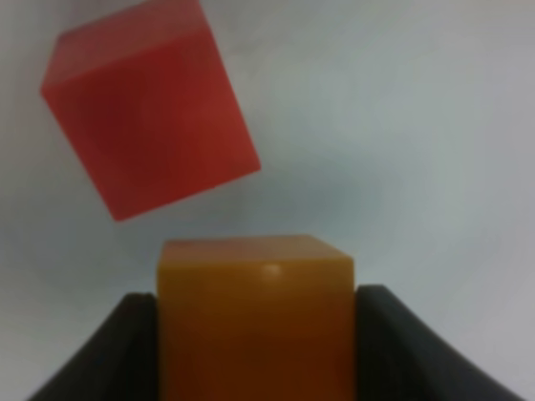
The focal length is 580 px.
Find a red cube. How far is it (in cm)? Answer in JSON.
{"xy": [149, 114], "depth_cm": 13.4}
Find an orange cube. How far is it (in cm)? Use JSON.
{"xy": [252, 309], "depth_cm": 11.7}
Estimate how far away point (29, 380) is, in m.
0.097
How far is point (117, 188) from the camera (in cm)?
14.4
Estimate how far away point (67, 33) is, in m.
0.160
